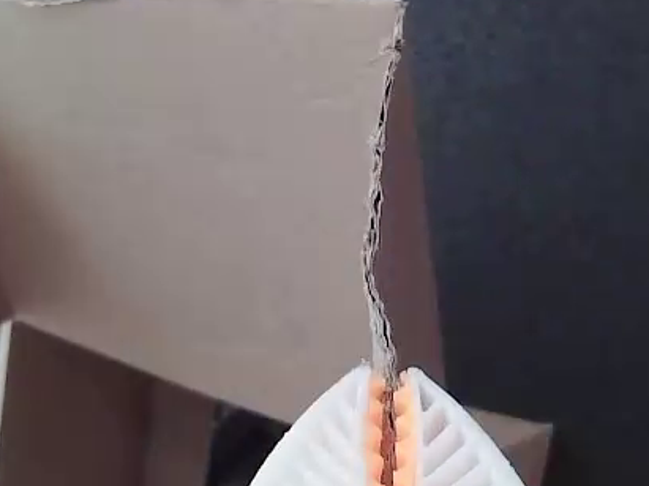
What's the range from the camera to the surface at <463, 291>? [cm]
30.6

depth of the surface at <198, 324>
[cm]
22.2

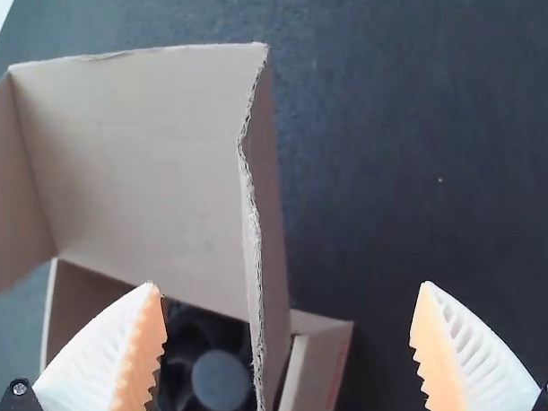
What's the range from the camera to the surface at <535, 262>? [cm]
25.7

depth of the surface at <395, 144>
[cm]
30.7

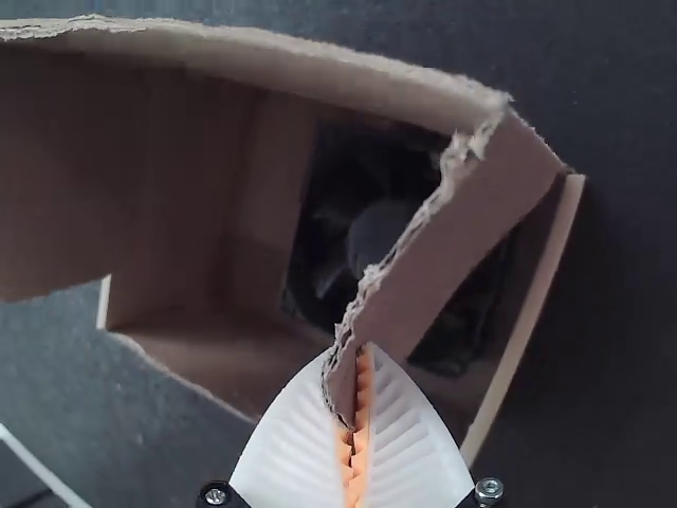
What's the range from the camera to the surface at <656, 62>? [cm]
21.7

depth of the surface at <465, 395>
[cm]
27.7

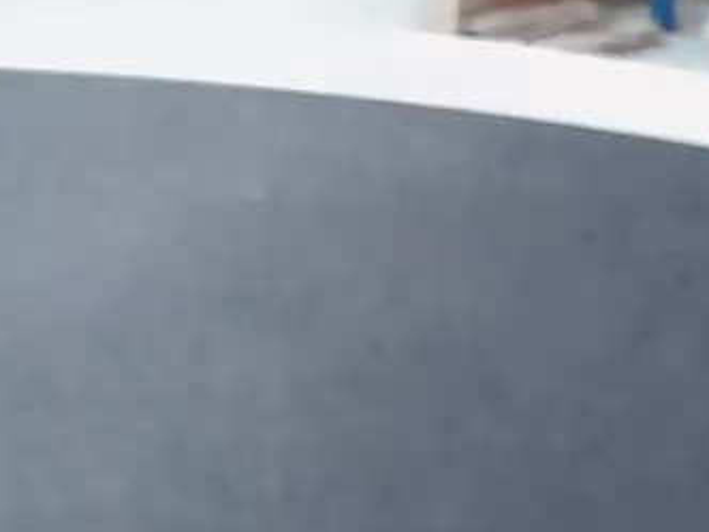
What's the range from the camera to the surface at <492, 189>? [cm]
86.3

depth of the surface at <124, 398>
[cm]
67.8

